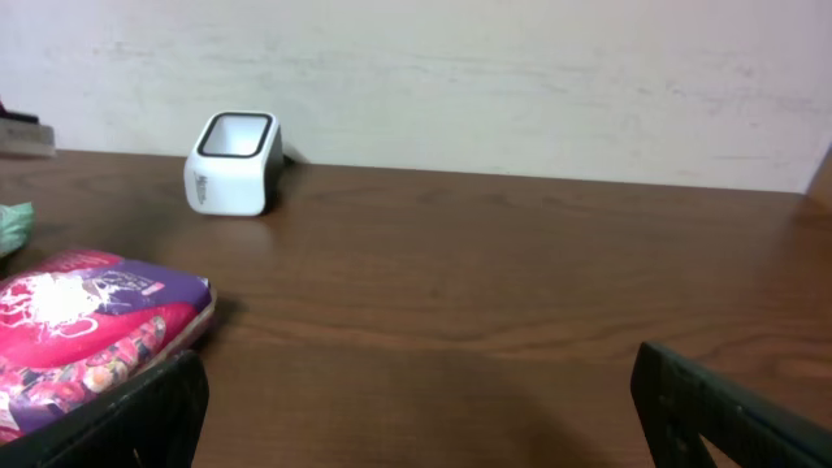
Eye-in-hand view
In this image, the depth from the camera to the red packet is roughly 10.3 in.
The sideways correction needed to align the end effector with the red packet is 7.7 in to the left.
